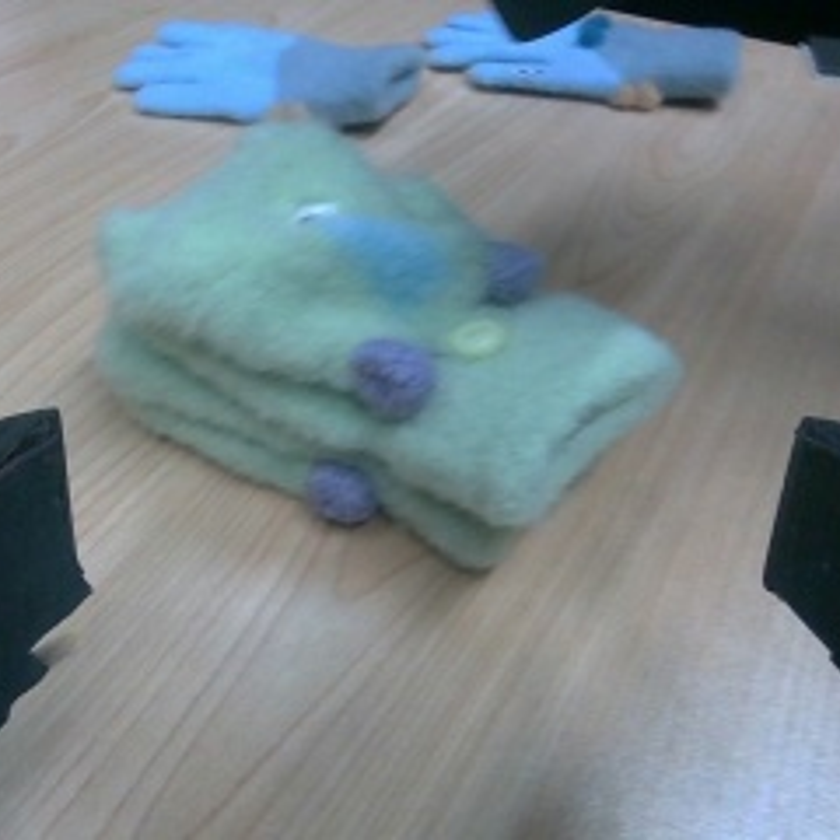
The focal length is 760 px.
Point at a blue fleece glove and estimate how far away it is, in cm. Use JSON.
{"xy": [631, 64], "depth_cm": 31.8}
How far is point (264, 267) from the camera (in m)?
0.149
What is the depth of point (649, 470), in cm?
17.4
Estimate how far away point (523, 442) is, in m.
0.136
